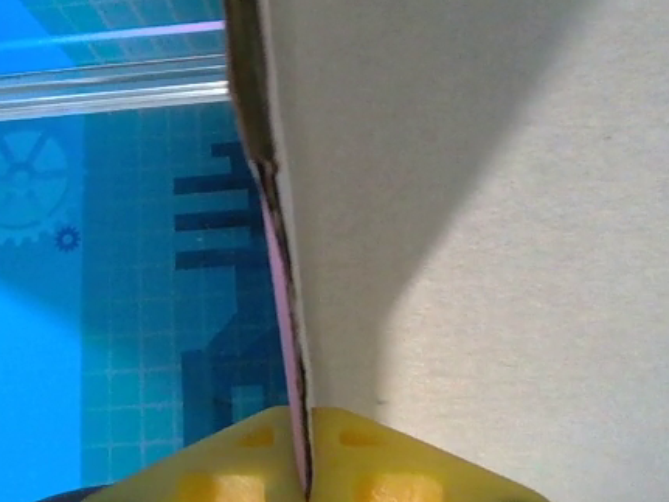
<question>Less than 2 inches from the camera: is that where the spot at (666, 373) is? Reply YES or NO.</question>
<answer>NO</answer>
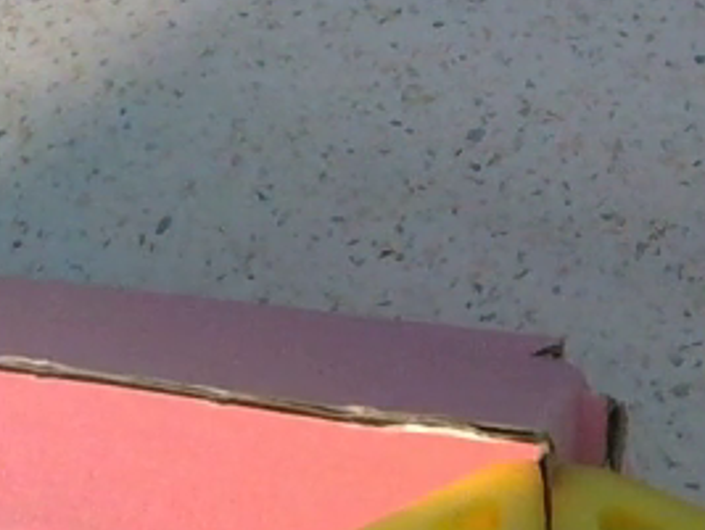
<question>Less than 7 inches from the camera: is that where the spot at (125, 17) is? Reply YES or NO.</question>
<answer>NO</answer>
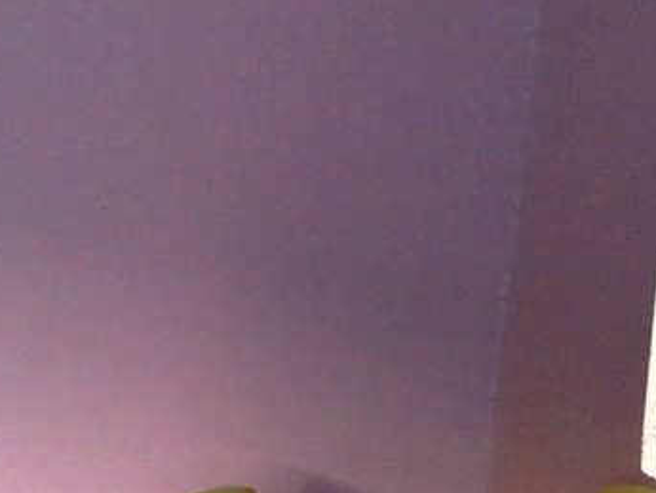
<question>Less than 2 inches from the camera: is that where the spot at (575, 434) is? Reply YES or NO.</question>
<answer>NO</answer>
